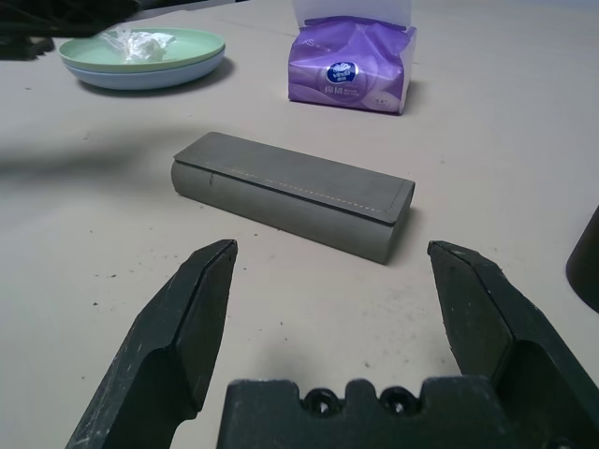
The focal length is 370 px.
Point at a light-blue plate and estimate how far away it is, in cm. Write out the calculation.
Location: (112, 80)
Edges: (79, 79), (216, 67)
Size in the image = √((216 - 79)² + (79 - 67)²) = 138 px
Actual size ≈ 14.7 cm
Depth = focal length · actual size / size in the image = 370 · 14.7 / 138 = 39.4 cm
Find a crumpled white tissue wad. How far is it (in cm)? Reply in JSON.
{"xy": [138, 42], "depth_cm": 39.9}
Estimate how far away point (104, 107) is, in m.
0.367
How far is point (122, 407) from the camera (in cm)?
6.2
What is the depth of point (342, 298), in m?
0.183
